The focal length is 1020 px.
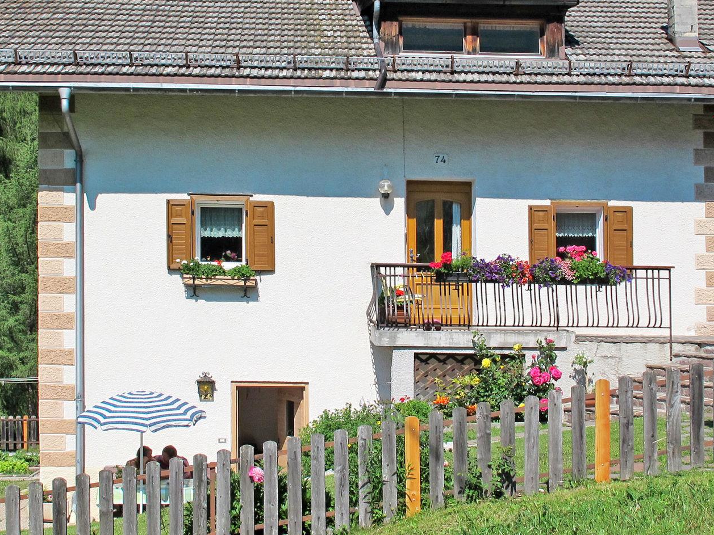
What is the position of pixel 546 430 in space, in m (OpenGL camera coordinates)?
(2.16, -1.86, -11.66)

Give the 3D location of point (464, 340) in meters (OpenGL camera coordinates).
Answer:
(1.40, -0.95, -13.34)

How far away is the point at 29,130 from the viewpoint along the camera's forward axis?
1068 inches

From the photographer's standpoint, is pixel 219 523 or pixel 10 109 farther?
pixel 10 109

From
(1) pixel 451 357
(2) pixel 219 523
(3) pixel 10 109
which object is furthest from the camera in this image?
(3) pixel 10 109

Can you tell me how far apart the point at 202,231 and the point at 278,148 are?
5.07ft

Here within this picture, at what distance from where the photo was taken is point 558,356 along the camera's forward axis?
13.4m

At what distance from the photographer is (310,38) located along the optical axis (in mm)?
14720

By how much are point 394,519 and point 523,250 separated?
7.35 metres

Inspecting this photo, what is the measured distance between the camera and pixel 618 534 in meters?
5.83

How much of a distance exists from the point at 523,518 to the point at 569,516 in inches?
12.6

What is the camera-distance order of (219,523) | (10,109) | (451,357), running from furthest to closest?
(10,109) > (451,357) > (219,523)

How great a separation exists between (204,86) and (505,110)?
4195 millimetres

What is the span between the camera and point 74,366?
13797 millimetres

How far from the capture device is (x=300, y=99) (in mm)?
14027

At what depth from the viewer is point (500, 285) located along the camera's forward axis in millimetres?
13992

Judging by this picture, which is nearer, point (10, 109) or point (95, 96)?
point (95, 96)

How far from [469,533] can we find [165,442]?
27.4ft

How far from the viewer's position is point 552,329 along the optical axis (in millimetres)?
13389

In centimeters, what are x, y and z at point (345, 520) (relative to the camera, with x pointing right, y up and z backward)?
(-8, -186, -760)

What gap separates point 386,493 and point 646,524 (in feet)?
7.41

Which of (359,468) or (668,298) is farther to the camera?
(668,298)

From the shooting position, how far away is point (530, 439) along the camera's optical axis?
750cm
